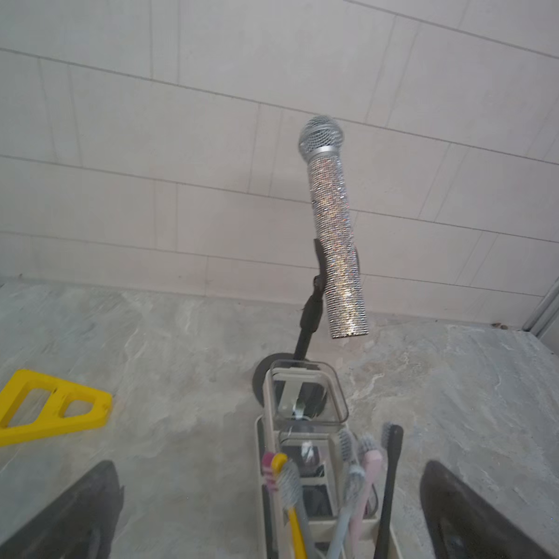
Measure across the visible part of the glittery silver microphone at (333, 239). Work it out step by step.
True span ~ 21.4 cm
Edges: (317, 116), (346, 336)
Span in the image = sqrt((346 - 317)**2 + (336 - 116)**2) = 222 px
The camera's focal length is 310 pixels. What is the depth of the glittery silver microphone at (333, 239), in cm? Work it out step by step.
Distance = focal length * true span / span in the image = 310 * 21.4 / 222 = 29.9 cm
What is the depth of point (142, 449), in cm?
34.9
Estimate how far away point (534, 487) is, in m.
0.393
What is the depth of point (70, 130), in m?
0.461
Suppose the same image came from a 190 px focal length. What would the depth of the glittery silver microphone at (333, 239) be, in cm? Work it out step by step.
Distance = focal length * true span / span in the image = 190 * 21.4 / 222 = 18.3 cm
